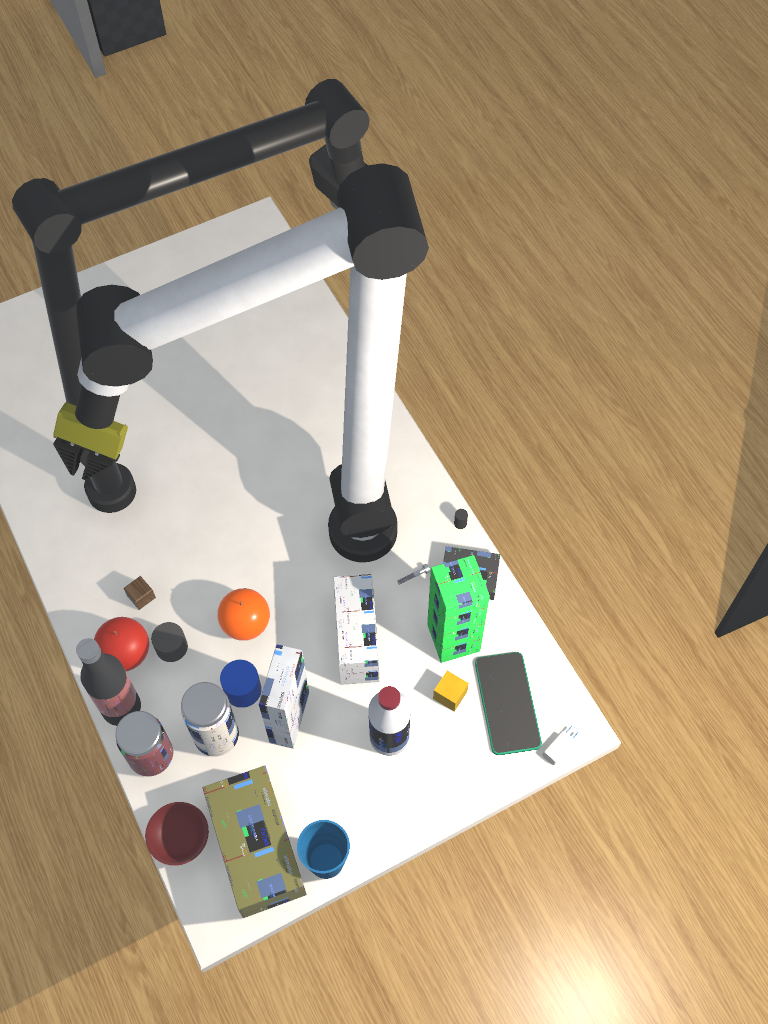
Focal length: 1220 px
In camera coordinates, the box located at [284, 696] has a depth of 1.7m.
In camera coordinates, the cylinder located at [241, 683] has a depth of 1.8m.
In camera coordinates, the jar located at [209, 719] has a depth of 1.7m.
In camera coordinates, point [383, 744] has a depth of 1.7m.
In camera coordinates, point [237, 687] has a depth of 1.8m.
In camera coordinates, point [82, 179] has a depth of 3.1m.
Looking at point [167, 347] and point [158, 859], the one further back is point [167, 347].
